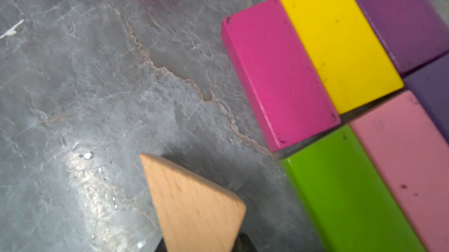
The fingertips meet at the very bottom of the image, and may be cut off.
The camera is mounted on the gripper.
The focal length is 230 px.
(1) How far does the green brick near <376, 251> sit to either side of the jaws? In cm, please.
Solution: Right: 6.2 cm.
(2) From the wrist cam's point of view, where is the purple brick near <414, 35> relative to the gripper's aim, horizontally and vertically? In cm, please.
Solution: Right: 9.0 cm, then up: 7.2 cm.
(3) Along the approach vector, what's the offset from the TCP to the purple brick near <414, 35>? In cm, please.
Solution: 4.1 cm.
